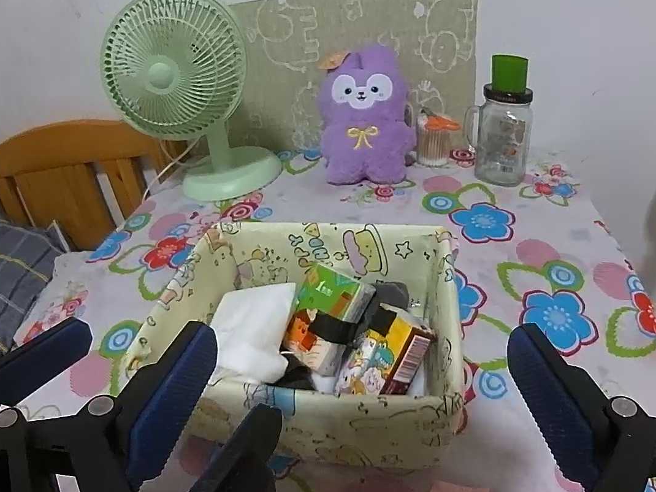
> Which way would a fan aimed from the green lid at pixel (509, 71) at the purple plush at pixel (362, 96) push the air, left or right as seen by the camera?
Left
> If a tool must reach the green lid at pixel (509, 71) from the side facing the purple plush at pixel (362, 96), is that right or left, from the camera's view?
Left
